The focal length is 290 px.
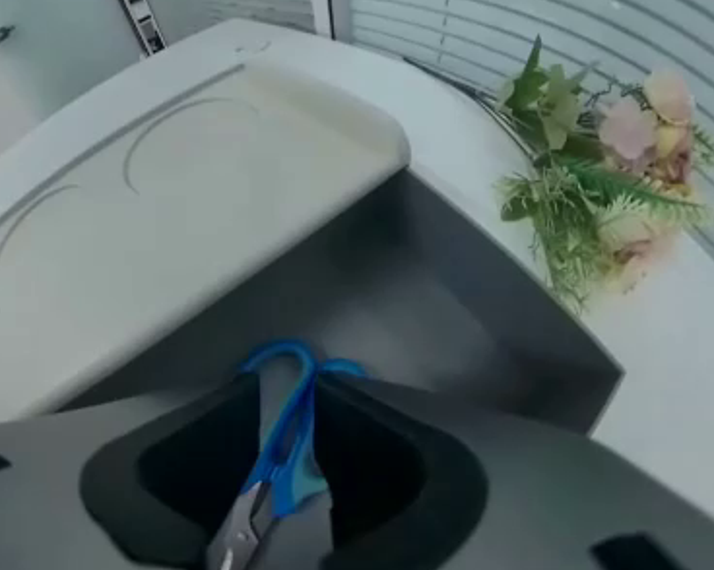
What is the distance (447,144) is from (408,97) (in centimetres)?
7.4

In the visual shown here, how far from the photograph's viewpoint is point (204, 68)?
29.7cm

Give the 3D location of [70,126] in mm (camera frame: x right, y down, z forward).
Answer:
(-413, -223, 258)

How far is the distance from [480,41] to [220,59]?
13.40 inches

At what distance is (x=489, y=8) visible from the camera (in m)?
0.21

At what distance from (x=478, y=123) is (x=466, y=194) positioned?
90 millimetres

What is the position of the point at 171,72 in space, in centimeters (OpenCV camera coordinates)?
(-26.1, -31.1, 30.1)

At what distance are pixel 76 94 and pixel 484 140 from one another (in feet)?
7.64

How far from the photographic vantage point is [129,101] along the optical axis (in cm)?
27.3

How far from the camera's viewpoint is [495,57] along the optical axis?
0.820 ft

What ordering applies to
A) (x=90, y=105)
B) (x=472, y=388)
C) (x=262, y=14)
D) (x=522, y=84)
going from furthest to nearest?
1. (x=262, y=14)
2. (x=90, y=105)
3. (x=522, y=84)
4. (x=472, y=388)

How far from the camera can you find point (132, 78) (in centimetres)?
30.4

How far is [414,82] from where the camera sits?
0.874 feet

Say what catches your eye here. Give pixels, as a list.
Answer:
- open dark grey box [493,299]
- blue-handled scissors [284,441]

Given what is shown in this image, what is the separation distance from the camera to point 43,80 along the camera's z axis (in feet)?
2.78

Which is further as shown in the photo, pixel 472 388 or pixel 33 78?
pixel 33 78

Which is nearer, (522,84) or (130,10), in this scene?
(522,84)

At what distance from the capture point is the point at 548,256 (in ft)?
0.56
